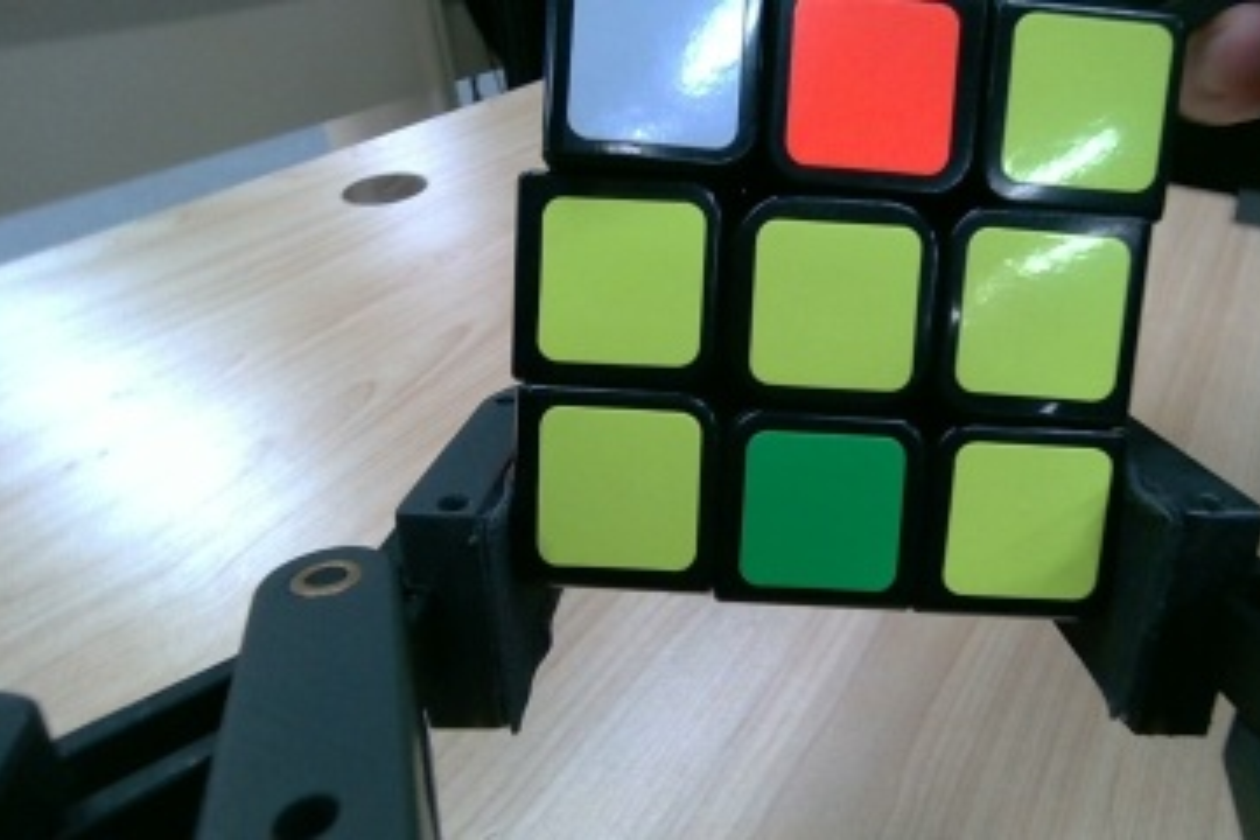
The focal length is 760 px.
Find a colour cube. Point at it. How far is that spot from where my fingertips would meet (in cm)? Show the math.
Where the fingertips would meet: at (774, 470), depth ≈ 11.4 cm
Colour cube: at (841, 204), depth ≈ 7.5 cm
Forward = object depth − fingertip depth = 7.5 − 11.4 = -3.9 cm
Right of the fingertips ≈ 0.3 cm
Down from the fingertips ≈ -2.9 cm
Straight-line distance = √(forward² + right² + down²) = √((-3.9)² + 0.3² + (-2.9)²) = 4.9 cm
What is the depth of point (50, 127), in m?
1.194
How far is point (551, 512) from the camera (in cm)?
8.0
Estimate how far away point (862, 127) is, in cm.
7.3
